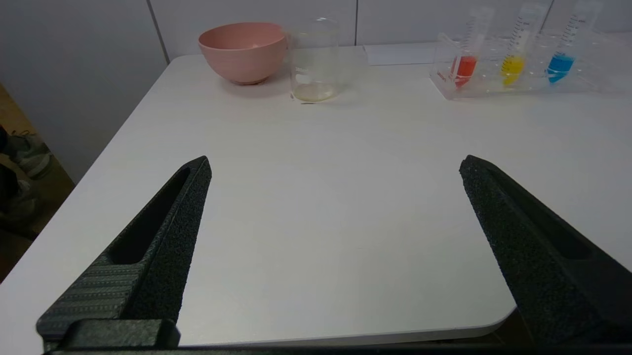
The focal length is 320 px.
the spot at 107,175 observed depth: 38.4 centimetres
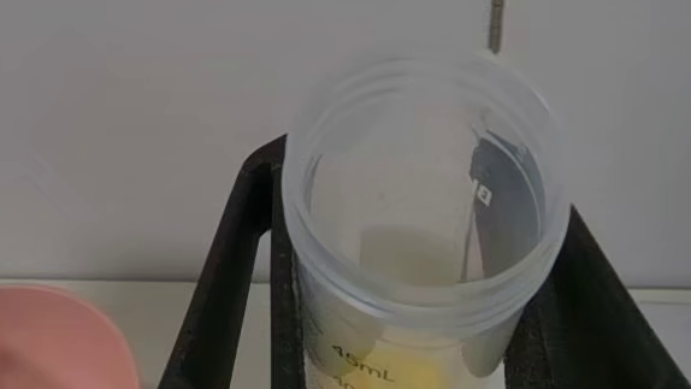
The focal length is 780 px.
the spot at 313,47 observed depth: 33.5 centimetres
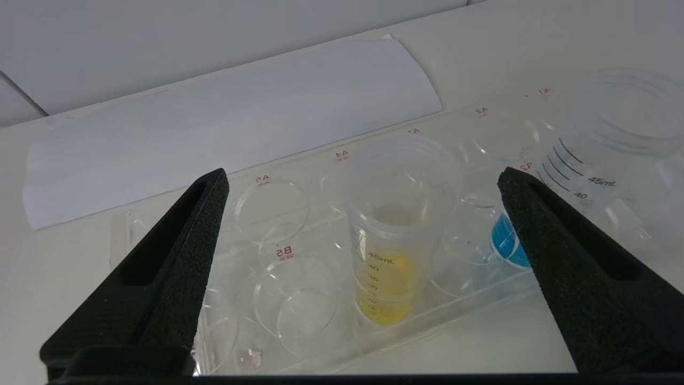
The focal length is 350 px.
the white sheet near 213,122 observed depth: 26.7 centimetres
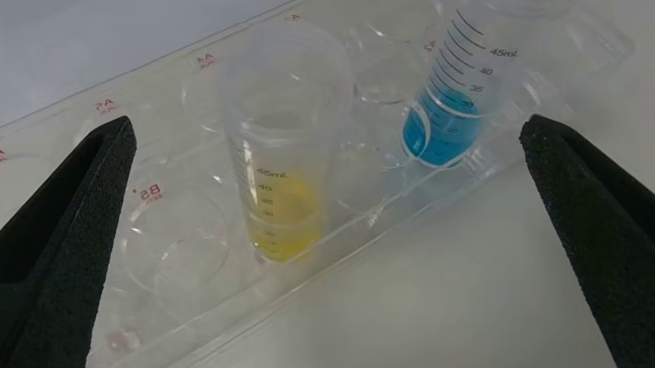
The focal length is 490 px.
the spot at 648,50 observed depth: 28.5 centimetres
